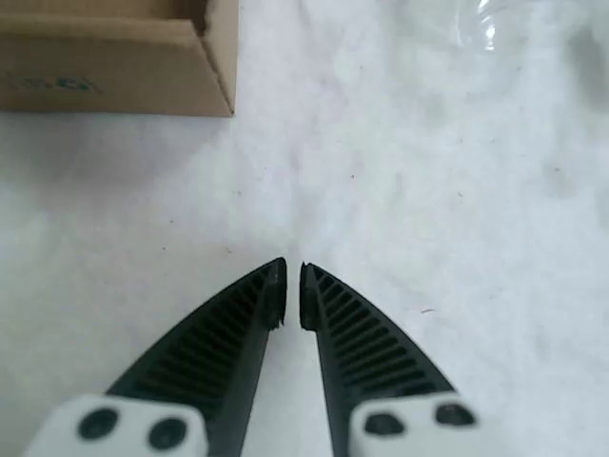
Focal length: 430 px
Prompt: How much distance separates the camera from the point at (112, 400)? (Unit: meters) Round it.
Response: 0.08 m.

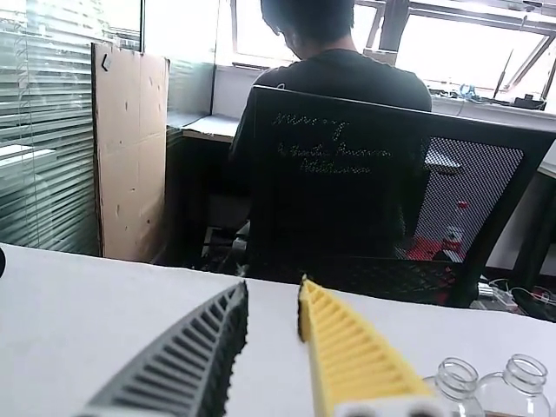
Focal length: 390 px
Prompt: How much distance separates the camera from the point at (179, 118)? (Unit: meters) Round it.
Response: 1.31 m.

